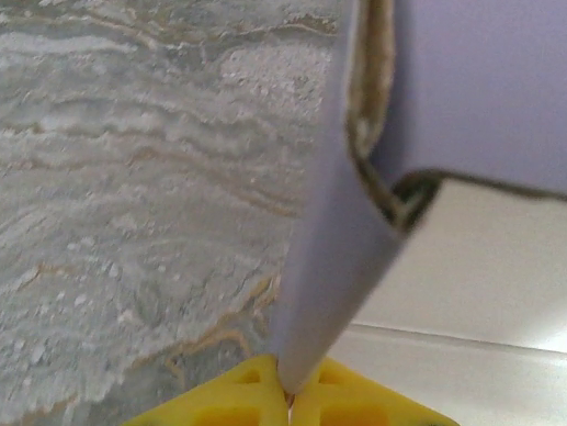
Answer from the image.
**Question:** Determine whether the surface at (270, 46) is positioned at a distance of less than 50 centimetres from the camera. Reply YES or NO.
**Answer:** YES

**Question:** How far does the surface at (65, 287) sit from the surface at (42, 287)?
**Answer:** approx. 0.9 centimetres

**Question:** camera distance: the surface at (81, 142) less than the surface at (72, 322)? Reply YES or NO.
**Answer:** NO

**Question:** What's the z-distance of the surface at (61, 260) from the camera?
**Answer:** approx. 16.6 centimetres

